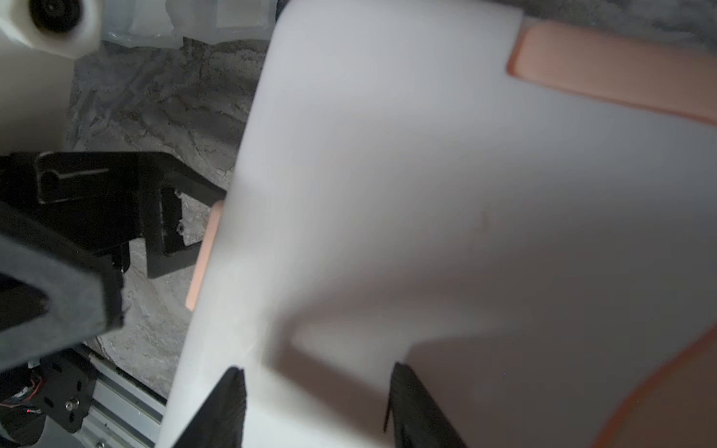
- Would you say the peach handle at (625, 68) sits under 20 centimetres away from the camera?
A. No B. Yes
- B. Yes
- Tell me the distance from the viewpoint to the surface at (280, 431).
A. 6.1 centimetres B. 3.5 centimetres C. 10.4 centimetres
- C. 10.4 centimetres
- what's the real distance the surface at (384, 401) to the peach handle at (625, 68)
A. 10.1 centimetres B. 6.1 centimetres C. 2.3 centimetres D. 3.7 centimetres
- A. 10.1 centimetres
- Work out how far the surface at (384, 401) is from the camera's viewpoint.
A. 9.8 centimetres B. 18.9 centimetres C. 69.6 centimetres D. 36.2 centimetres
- A. 9.8 centimetres
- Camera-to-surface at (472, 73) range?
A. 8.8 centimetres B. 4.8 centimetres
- A. 8.8 centimetres
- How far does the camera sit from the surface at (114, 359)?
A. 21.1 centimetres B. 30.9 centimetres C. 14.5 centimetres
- B. 30.9 centimetres
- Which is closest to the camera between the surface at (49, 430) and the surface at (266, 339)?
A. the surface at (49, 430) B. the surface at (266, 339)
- B. the surface at (266, 339)
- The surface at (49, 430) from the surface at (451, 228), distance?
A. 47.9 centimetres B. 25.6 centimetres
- A. 47.9 centimetres
